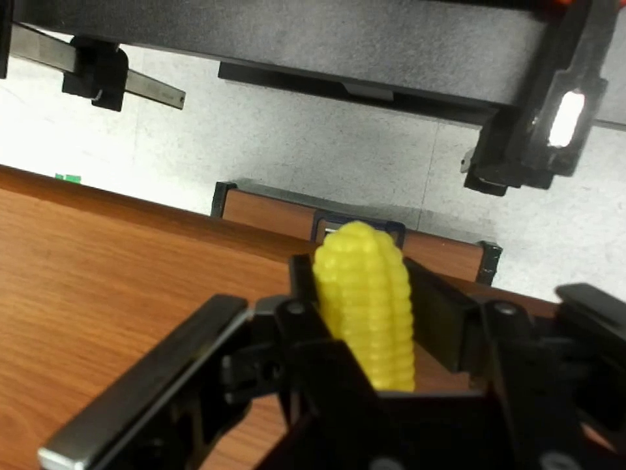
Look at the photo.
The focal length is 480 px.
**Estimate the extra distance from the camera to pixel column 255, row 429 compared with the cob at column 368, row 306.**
Around 6.1 cm deeper.

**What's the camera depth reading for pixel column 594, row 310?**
It's about 12.5 cm away.

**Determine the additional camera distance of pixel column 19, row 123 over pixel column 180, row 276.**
Pixel column 19, row 123 is farther by 92.1 cm.

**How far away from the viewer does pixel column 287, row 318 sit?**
12.1 cm from the camera.

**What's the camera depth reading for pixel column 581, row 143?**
It's 17.6 cm away.

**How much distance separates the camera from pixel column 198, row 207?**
It's 107.1 cm away.

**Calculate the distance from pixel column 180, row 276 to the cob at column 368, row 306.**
About 9.6 cm, straight-line.

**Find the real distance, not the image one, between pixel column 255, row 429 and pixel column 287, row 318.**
The distance is about 11.2 cm.

